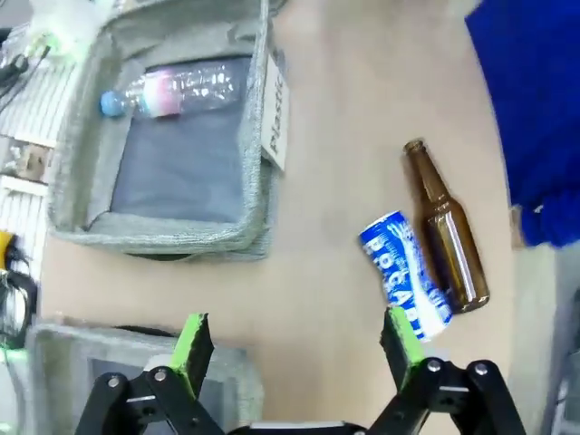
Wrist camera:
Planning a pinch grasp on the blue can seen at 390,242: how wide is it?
Roughly 47 millimeters.

